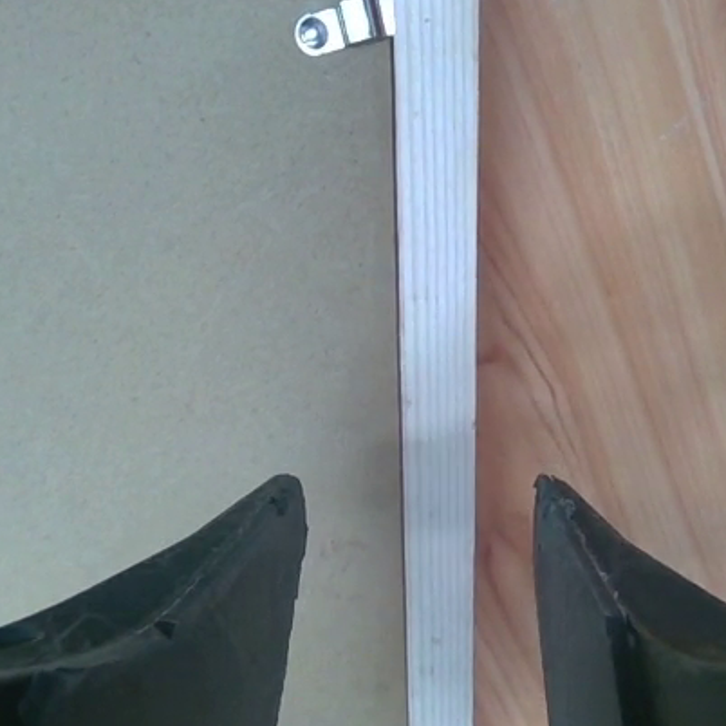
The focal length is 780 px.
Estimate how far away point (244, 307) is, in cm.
17.3
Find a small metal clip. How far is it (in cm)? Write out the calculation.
Pixel: (349, 24)
Edges: (295, 38), (394, 11)
Size in pixels = √((394 − 295)² + (38 − 11)²) = 103 px
Real size ≈ 2.1 cm
Depth = focal length × real size ÷ size in pixels = 780 × 2.1 ÷ 103 = 15.9 cm
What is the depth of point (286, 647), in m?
0.132
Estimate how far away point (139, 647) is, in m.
0.072
